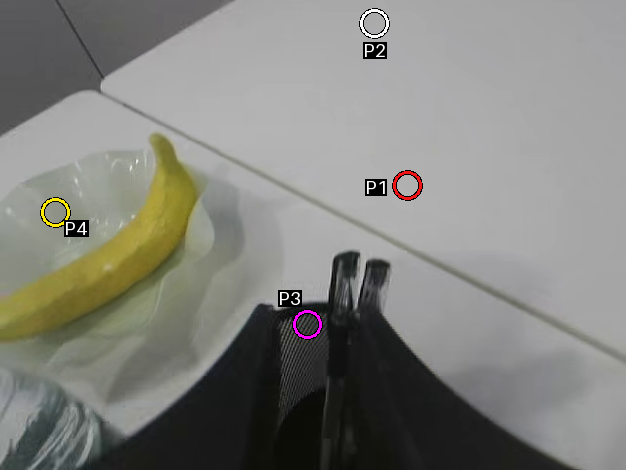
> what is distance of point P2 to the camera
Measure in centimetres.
about 64.9 cm
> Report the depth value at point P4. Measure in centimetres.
about 43.7 cm
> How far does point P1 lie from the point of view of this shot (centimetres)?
about 42.3 cm
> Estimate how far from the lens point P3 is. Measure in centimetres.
about 23.3 cm
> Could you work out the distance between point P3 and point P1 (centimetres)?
about 22.3 cm
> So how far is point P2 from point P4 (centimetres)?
about 45.7 cm
